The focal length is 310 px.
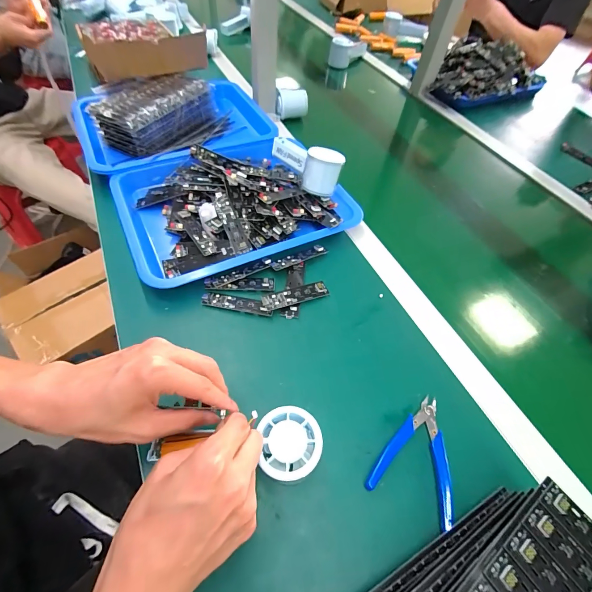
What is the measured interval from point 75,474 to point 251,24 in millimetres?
1261

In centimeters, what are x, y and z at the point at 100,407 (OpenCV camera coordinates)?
(-13.5, 7.7, 21.6)

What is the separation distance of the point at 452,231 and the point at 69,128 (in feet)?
4.969

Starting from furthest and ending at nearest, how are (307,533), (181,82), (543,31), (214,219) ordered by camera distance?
(543,31) > (181,82) > (214,219) > (307,533)

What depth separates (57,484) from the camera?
403mm

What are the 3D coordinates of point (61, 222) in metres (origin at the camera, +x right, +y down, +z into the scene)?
(-1.163, -0.363, 1.556)

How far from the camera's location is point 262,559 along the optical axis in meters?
0.262

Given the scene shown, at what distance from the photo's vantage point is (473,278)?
4.444 feet

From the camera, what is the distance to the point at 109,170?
491 millimetres

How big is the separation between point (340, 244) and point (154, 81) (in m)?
0.476

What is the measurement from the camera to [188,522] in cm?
19.1

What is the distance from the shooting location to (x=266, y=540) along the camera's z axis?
0.269 meters

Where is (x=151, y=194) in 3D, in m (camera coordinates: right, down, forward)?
(-0.231, -0.162, 0.502)

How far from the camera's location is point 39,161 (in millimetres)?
932

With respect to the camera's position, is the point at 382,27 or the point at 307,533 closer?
the point at 307,533

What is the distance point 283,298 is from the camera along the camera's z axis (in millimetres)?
404

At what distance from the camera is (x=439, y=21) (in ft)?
2.345

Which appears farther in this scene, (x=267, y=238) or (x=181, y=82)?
(x=181, y=82)

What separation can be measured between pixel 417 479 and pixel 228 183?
16.63 inches

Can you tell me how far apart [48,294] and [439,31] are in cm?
103.8

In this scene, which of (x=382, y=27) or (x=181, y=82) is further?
(x=382, y=27)

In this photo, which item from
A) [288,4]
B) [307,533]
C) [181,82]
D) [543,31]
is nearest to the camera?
[307,533]

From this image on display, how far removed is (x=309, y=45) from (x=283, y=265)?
1595 millimetres
